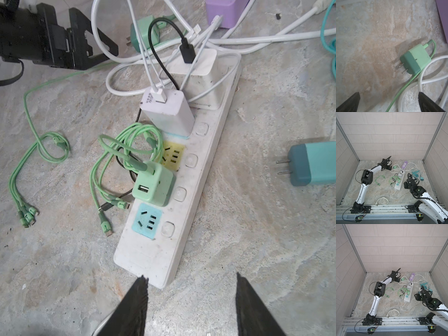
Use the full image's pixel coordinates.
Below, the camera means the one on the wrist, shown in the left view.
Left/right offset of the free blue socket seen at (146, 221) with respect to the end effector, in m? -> My estimate is 0.053 m to the left.
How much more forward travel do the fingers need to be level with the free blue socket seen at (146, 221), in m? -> Close to 0.130 m.
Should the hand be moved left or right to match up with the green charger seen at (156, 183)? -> From what I can see, left.
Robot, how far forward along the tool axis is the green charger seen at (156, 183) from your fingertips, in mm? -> Something like 113 mm.
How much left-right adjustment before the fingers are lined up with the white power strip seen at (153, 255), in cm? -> 4.2 cm to the left, approximately.
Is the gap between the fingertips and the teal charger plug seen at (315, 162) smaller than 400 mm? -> Yes
